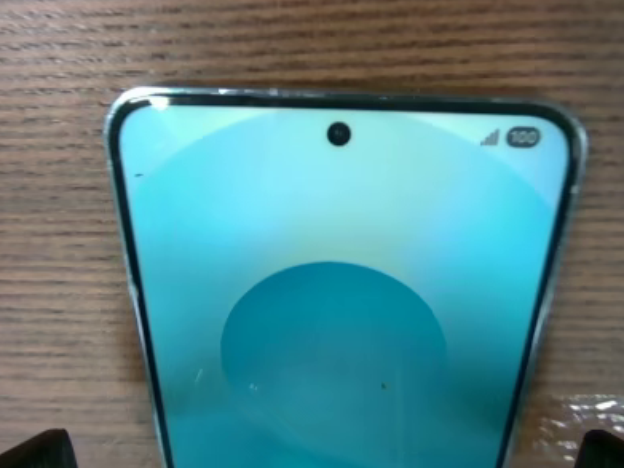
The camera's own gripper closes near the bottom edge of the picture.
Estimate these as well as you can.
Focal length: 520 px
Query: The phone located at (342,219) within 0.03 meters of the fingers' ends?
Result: no
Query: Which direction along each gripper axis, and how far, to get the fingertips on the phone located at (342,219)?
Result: right by 0.003 meters, up by 0.044 meters and forward by 0.007 meters
